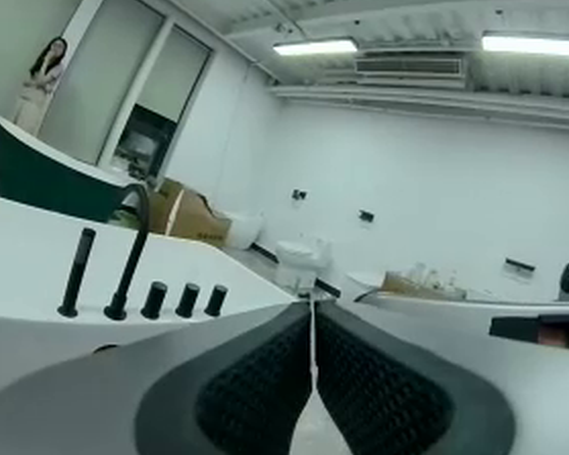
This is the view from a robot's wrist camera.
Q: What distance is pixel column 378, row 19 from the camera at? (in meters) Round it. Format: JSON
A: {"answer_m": 2.5}
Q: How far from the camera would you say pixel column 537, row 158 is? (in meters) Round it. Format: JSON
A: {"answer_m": 2.6}
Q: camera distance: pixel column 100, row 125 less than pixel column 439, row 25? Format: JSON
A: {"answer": false}
